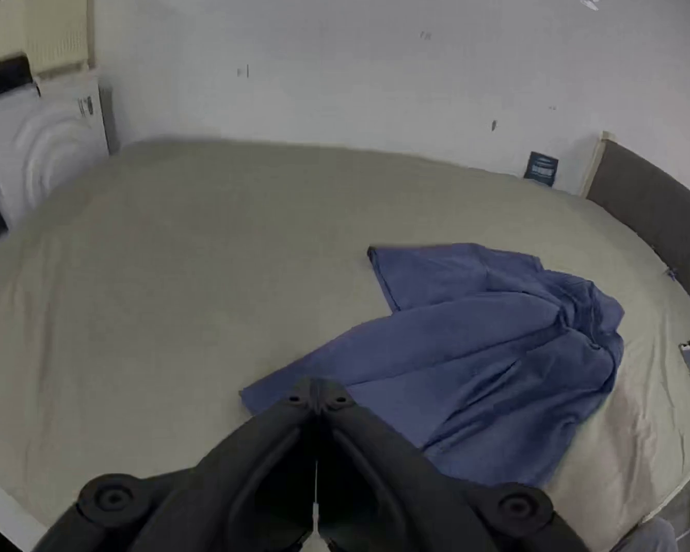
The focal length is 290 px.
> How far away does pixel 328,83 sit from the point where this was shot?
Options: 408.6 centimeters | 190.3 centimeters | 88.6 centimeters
88.6 centimeters
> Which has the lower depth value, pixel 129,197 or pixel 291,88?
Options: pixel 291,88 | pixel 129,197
pixel 129,197
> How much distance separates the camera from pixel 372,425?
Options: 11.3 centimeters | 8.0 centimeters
8.0 centimeters
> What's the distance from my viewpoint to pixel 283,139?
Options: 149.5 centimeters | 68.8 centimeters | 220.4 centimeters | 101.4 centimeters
101.4 centimeters
